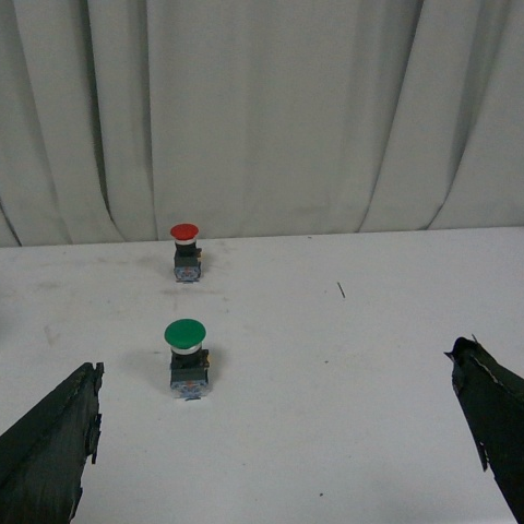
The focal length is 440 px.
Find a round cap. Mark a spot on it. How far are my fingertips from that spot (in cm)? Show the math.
Where the fingertips would meet: pixel (258, 364), depth ≈ 10.0 cm
Round cap: pixel (183, 333), depth ≈ 40.0 cm
Ahead = object depth − fingertip depth = 40.0 − 10.0 = 30.0 cm
Right of the fingertips ≈ -4.5 cm
Down from the fingertips ≈ 3.8 cm
Total distance = √(ahead² + right² + down²) = √(30.0² + (-4.5)² + 3.8²) = 30.6 cm
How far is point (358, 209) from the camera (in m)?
0.689
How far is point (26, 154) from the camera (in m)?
0.615
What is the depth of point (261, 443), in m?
0.386
